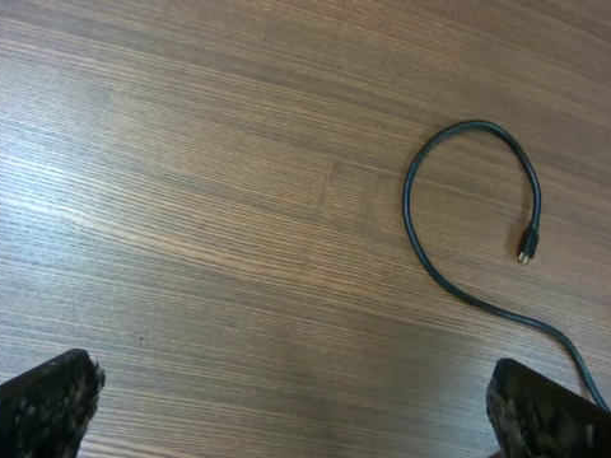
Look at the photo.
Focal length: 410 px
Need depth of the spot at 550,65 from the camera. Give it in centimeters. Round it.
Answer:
36
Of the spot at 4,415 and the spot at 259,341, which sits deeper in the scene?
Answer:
spot at 259,341
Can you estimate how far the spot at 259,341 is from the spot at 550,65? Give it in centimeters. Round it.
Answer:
34
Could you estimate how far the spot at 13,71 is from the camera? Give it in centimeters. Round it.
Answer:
27
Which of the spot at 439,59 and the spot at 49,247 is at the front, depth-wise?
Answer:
spot at 49,247
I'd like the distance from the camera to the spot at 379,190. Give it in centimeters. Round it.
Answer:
31
